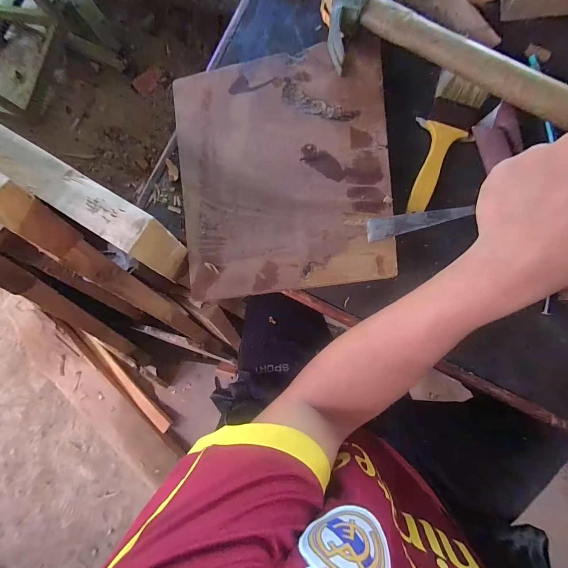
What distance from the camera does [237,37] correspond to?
365 millimetres

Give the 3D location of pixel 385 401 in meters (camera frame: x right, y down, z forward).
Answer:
(0.090, 0.104, 0.264)

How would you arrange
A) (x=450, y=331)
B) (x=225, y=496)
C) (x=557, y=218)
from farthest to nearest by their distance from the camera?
(x=450, y=331) > (x=225, y=496) > (x=557, y=218)

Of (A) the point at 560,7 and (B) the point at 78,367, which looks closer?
(A) the point at 560,7

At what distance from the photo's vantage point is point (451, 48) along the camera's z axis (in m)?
0.290

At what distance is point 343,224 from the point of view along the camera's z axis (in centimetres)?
30.8

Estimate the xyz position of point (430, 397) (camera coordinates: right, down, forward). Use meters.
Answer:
(0.484, 0.373, 0.981)

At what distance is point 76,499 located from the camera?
1060 millimetres

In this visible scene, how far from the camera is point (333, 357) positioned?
0.893 ft

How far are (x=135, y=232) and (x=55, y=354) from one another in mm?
1130

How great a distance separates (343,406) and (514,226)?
0.188m

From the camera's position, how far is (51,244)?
295mm

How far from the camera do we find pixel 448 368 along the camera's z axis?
31.3cm

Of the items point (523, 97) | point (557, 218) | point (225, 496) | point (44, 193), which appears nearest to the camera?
point (557, 218)

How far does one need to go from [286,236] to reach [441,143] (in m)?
0.193

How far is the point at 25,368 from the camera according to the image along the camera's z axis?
1.122m

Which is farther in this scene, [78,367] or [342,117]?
[78,367]

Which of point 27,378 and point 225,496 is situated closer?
point 225,496

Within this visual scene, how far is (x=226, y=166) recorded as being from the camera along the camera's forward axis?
0.327 meters

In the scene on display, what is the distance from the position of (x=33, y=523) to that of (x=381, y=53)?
64.62 inches

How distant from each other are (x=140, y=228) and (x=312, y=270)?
164 millimetres

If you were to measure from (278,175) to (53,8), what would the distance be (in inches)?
63.04

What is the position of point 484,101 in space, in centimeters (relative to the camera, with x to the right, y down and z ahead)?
(21.2, -19.2, 31.4)
